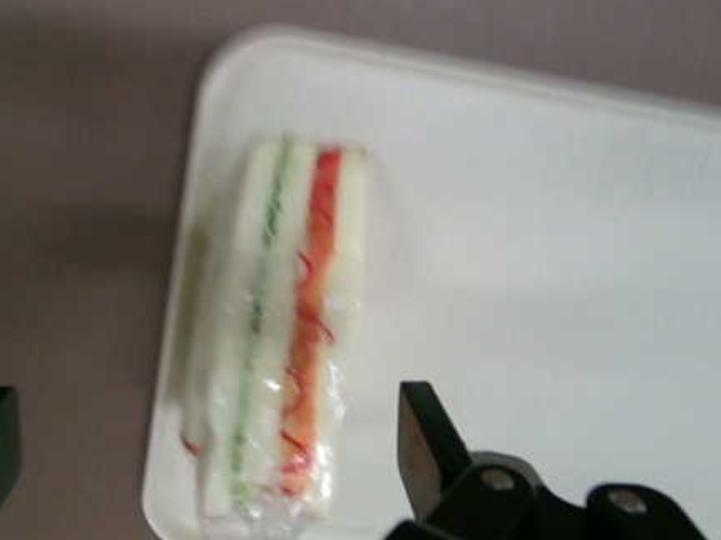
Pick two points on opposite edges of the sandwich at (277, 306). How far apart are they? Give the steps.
Real size ≈ 15.0 cm
Edges: (245, 523), (303, 139)
Size in the image = √((303 − 245)² + (523 − 139)²) = 388 px
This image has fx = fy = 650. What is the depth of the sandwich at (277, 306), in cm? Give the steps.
Distance from the camera = focal length × real size / size in the image = 650 × 15.0 / 388 = 25.1 cm
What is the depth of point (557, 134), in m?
0.290
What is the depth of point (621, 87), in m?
0.287
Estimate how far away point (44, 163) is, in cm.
28.5
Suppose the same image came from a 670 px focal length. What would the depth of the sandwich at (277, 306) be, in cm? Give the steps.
Distance from the camera = focal length × real size / size in the image = 670 × 15.0 / 388 = 25.9 cm
